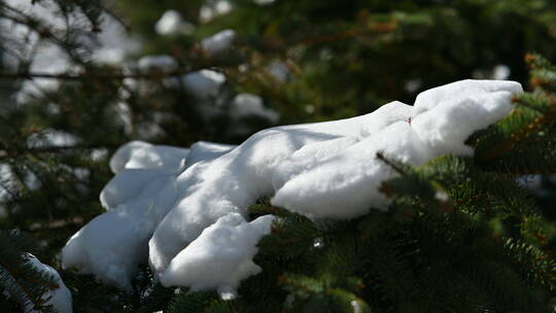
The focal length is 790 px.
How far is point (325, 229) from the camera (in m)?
0.557
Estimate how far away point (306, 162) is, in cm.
58.8
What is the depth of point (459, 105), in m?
0.551
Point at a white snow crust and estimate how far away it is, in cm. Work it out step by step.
Position in the image: (276, 170)
Edge pixels: (63, 259), (520, 90)
Apparent span = √((520 - 63)² + (259 - 90)²) = 487 px
Real span ≈ 38.0 cm
Depth = focal length × real span / apparent span = 790 × 38.0 / 487 = 61.6 cm
